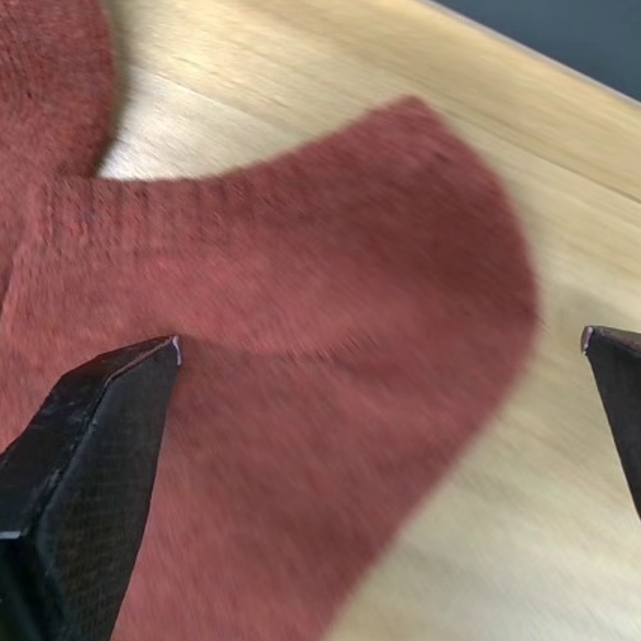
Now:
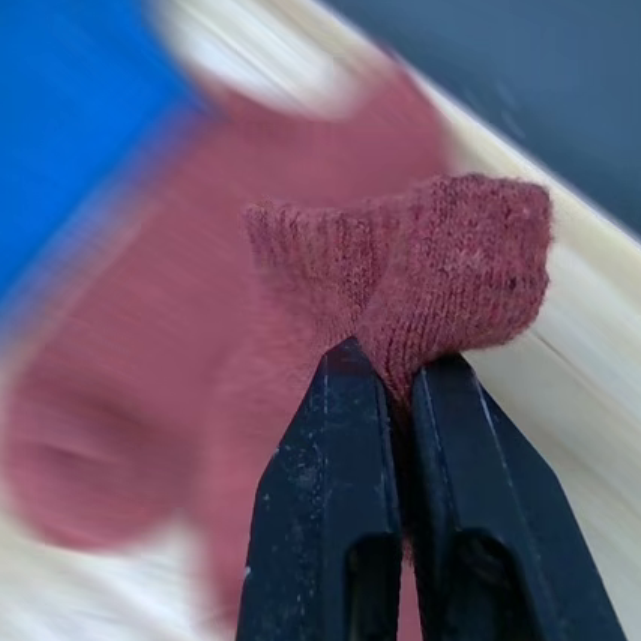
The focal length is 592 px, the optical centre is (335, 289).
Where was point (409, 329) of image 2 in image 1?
moved
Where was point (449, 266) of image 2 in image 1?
moved
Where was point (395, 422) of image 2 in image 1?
on the gripper
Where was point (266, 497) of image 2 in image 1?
on the gripper
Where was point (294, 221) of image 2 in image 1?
moved
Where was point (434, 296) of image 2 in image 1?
moved
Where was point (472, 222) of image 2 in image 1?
moved
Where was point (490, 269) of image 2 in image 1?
moved
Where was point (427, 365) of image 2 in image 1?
on the gripper
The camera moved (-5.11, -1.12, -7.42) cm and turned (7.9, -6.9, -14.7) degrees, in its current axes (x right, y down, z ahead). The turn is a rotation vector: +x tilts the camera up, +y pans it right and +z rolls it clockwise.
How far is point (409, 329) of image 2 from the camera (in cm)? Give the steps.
Match in image 1: it moved, so can't triangulate
Depth ≈ 7.6 cm
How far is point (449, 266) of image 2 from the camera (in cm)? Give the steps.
Match in image 1: it moved, so can't triangulate
Depth ≈ 7.7 cm
